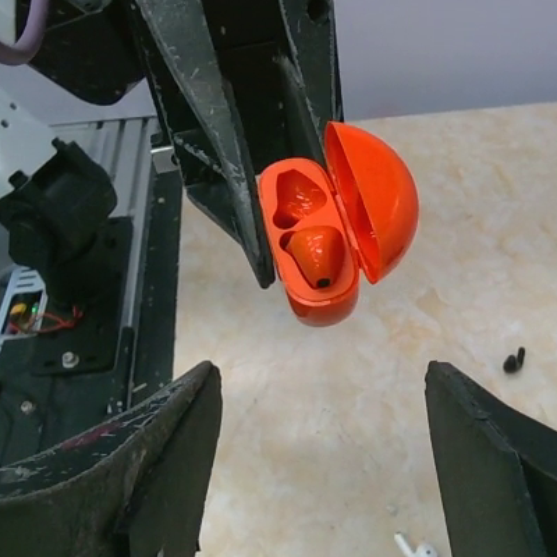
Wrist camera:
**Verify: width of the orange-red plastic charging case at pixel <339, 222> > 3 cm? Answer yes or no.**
Yes.

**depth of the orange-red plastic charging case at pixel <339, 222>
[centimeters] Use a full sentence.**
The orange-red plastic charging case at pixel <339, 222> has a depth from the camera of 14.5 cm.

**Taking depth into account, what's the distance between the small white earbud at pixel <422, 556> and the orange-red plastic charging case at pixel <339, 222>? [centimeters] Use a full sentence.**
The Euclidean distance from the small white earbud at pixel <422, 556> to the orange-red plastic charging case at pixel <339, 222> measures 30.7 cm.

